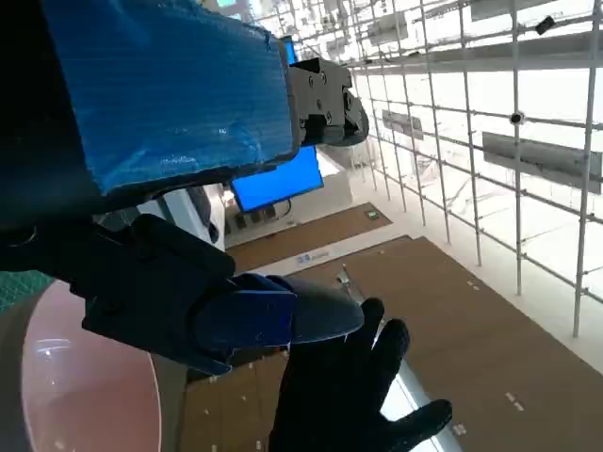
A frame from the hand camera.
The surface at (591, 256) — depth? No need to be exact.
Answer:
Depth: 2.5 metres.
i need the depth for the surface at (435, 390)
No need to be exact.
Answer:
2.2 metres from the camera.
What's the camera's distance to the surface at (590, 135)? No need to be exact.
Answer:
About 2.2 metres from the camera.
